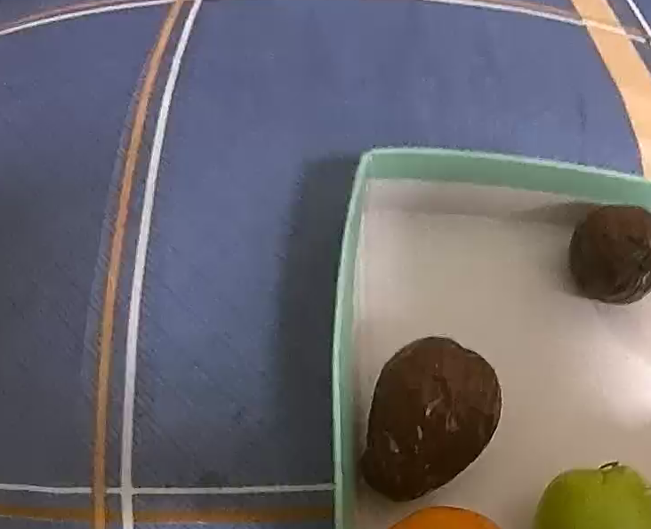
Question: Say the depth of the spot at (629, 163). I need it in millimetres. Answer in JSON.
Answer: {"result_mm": 201}

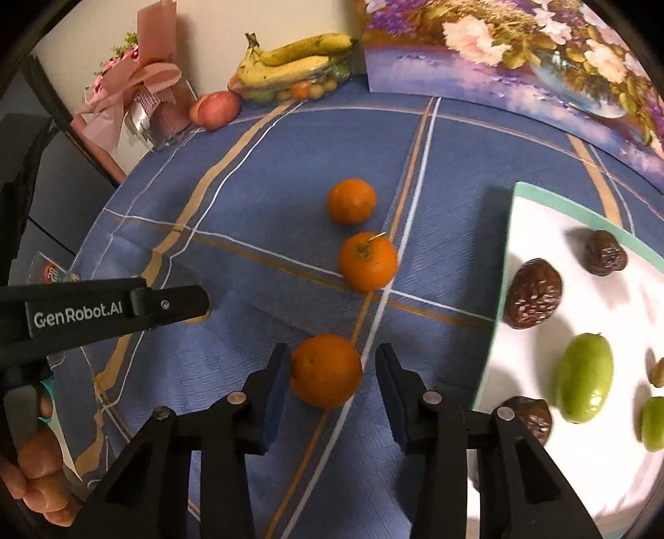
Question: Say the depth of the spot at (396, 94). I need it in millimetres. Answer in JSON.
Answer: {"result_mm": 272}

